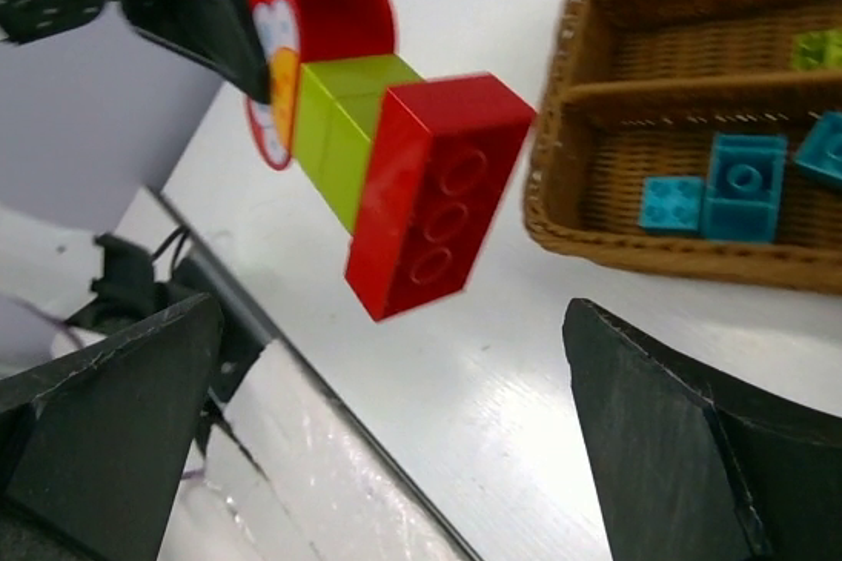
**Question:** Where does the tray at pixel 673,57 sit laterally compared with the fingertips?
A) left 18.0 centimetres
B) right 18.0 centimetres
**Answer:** B

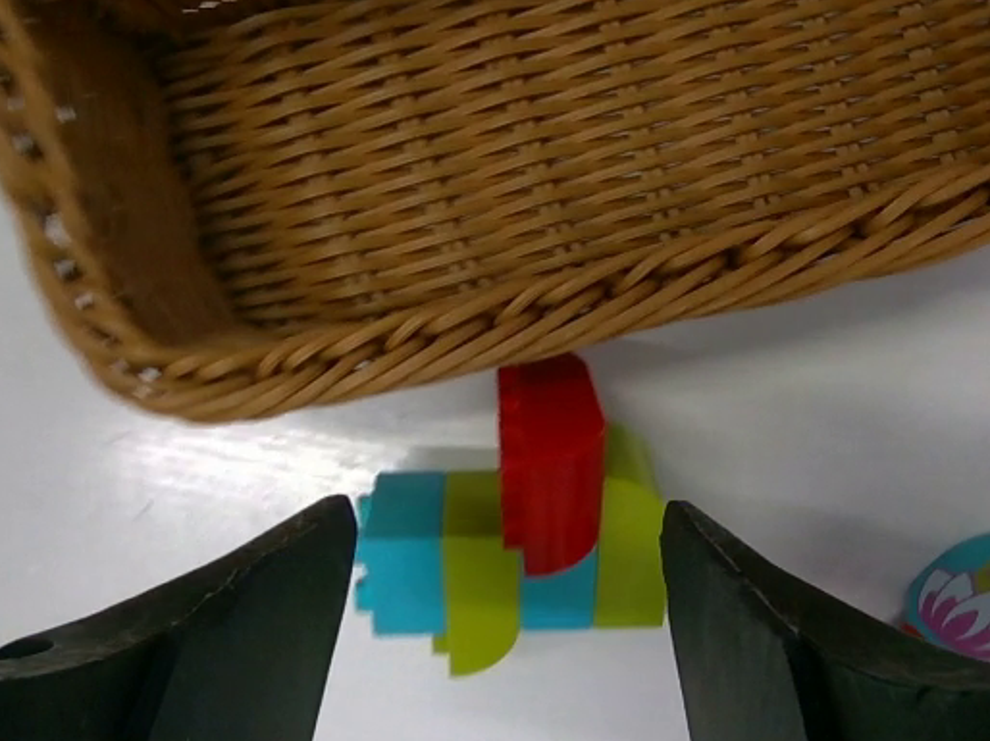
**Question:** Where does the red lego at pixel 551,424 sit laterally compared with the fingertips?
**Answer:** right 1.0 centimetres

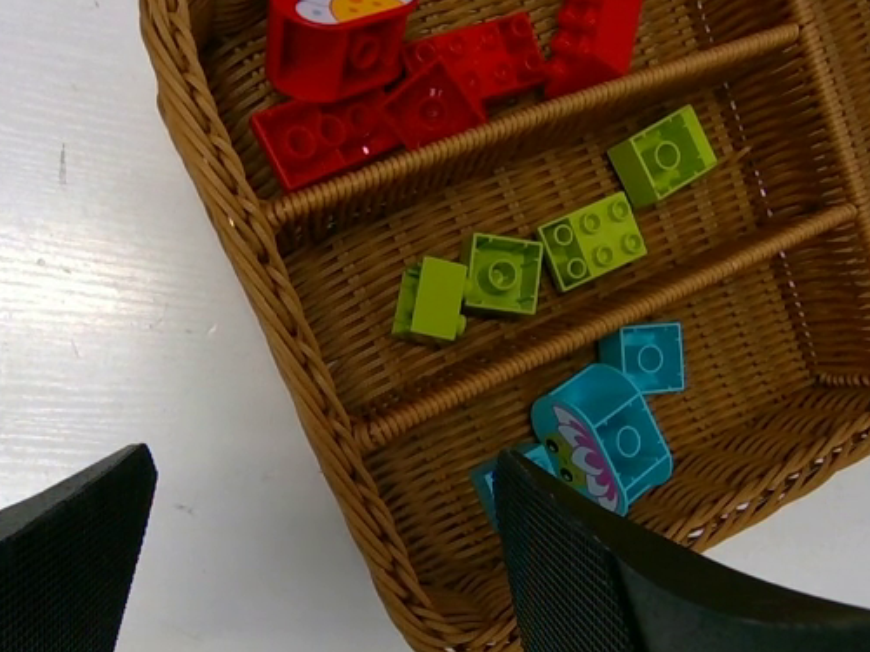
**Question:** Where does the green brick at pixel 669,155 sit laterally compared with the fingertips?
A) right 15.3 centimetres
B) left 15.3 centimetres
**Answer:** A

